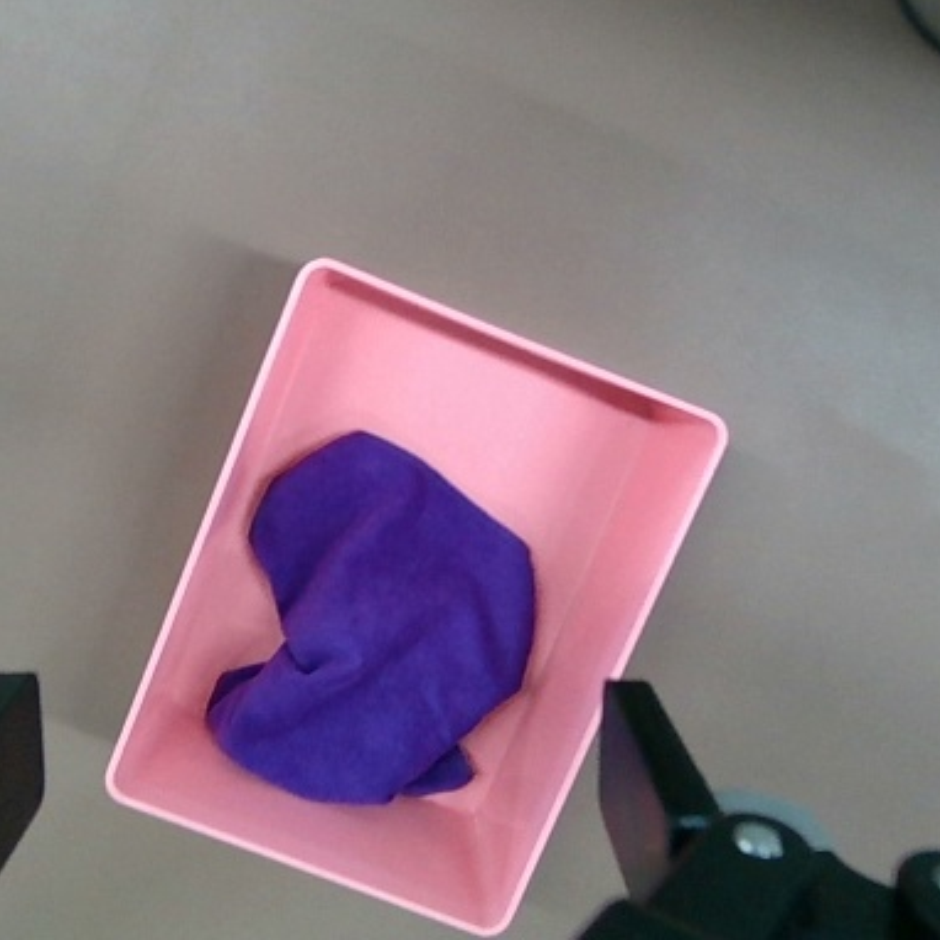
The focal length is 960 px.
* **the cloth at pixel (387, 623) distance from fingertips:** 0.422 metres
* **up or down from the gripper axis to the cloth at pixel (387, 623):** down
